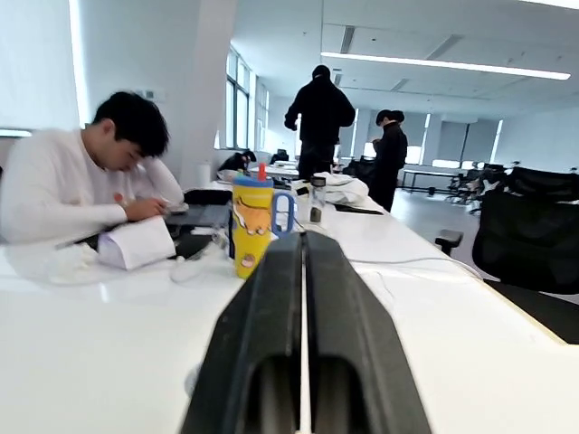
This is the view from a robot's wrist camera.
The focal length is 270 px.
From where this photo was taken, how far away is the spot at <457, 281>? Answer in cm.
Its depth is about 66.0 cm.
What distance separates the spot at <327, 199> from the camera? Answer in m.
Approximately 1.506 m.
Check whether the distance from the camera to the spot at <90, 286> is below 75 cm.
yes
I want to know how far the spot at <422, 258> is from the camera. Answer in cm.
Approximately 80.6 cm.
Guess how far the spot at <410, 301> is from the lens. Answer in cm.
Around 54.8 cm.
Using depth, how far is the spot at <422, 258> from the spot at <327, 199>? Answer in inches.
That's roughly 30.2 in.
